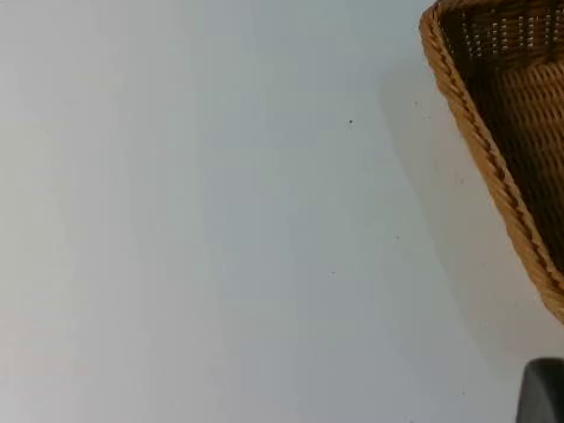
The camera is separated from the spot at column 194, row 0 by 70.1 centimeters.
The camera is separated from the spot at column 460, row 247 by 48.6 centimeters.
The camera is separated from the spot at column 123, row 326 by 47.1 centimeters.
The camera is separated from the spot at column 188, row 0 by 70.1 centimeters.
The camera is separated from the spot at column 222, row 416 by 42.7 centimeters.
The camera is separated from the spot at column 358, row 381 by 43.2 centimeters.
